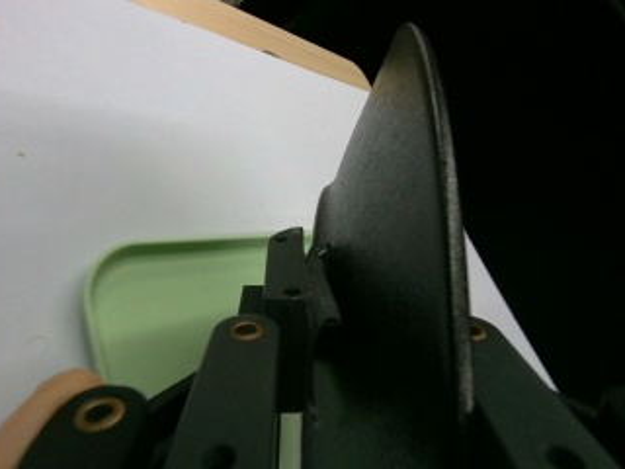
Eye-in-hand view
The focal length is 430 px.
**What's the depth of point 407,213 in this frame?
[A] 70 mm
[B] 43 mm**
A

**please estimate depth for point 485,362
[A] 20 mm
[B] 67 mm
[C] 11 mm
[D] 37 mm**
B

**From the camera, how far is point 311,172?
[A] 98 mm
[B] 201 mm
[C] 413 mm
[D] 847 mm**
C

